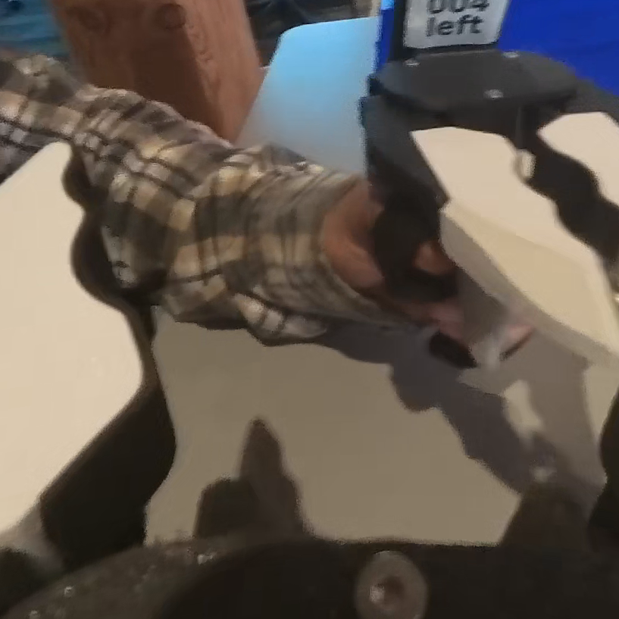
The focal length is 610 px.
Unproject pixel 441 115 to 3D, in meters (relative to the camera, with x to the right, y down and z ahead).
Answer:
(0.044, -0.065, 0.188)

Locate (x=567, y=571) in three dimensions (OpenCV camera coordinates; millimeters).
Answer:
(22, 21, 55)

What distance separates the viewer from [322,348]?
1.124 feet

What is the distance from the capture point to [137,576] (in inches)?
2.30

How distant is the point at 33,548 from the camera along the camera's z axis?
0.223 feet

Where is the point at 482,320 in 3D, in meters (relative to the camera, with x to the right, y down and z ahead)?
(0.051, 0.001, 0.177)

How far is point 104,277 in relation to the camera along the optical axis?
10.7 cm

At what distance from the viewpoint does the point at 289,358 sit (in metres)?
0.34

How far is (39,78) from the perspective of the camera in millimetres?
379

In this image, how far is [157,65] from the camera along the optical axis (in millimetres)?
729

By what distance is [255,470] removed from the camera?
0.999 ft

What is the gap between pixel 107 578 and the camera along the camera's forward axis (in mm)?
59
